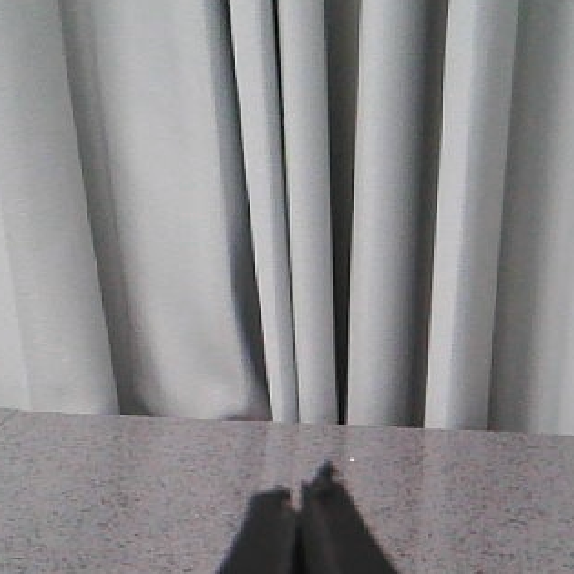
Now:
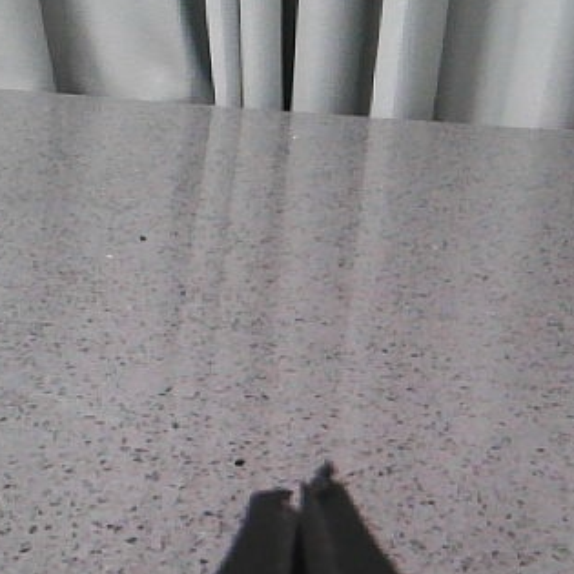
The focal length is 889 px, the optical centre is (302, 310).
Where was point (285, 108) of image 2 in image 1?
[340, 422]
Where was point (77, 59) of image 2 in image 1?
[140, 379]
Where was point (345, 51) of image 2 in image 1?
[397, 366]
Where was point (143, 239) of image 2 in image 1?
out of view
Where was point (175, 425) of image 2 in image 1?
out of view
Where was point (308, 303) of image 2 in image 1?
out of view
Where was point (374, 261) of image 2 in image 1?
out of view
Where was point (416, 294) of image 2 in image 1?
out of view
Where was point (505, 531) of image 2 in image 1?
out of view
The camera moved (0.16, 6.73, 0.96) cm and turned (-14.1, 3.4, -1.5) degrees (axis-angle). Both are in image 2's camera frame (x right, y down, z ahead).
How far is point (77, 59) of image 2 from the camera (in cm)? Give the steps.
Same point in image 1: (140, 379)
Lens distortion: small
Without the rotation = (140, 379) rotated by (14.1, -3.4, 1.5) degrees = (83, 153)
Shift in y = 153 − 59 = 94 px
Pixels from centre = 153 − 310 = -157 px
Depth = (focal length × move down − pixels from centre × move ahead) ÷ shift = (889 × 6.73 − (-157) × 0.96) ÷ 94 = (5982.97 − (-150.72)) ÷ 94 = 6133.69 ÷ 94 = 65.3 cm
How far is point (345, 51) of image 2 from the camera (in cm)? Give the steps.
Same point in image 1: (397, 366)
Lens distortion: small
Without the rotation = (397, 366) rotated by (14.1, -3.4, 1.5) degrees = (346, 147)
Shift in y = 147 − 51 = 96 px
Pixels from centre = 147 − 310 = -163 px
Depth = (focal length × move down − pixels from centre × move ahead) ÷ shift = (889 × 6.73 − (-163) × 0.96) ÷ 96 = (5982.97 − (-156.48)) ÷ 96 = 6139.45 ÷ 96 = 64.0 cm
